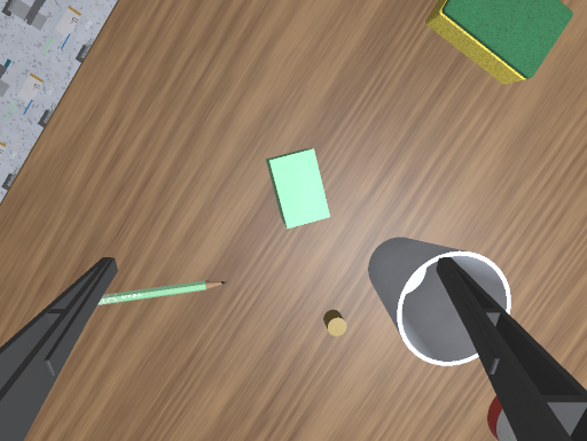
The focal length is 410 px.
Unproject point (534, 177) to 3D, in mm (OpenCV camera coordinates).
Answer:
(218, -39, 368)

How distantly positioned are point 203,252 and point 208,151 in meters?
0.084

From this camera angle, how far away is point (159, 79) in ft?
1.033

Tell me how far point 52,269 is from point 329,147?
9.72 inches

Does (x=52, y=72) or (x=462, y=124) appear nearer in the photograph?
(x=462, y=124)

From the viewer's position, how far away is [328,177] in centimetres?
34.4

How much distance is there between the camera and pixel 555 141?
14.36 inches

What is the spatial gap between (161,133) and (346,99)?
15.3cm

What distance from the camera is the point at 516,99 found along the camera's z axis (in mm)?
354

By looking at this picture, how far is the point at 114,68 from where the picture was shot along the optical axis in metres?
0.309

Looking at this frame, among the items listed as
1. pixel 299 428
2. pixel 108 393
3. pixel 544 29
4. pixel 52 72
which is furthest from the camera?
pixel 52 72

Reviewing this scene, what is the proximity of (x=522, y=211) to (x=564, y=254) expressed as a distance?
0.208 feet

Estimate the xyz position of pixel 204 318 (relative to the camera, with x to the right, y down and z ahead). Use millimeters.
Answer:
(-77, 85, 352)

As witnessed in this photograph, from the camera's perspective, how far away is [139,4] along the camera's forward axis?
11.97 inches

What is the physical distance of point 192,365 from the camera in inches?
14.07

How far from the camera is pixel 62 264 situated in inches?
12.95

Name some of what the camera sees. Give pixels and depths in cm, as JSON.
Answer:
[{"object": "cup", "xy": [429, 296], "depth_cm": 34.8}, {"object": "block", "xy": [298, 187], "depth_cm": 29.7}, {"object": "cap", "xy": [335, 323], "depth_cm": 34.8}, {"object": "sponge", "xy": [501, 32], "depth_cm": 30.7}, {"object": "pencil", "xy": [158, 292], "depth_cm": 33.5}]

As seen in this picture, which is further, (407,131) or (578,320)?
(578,320)
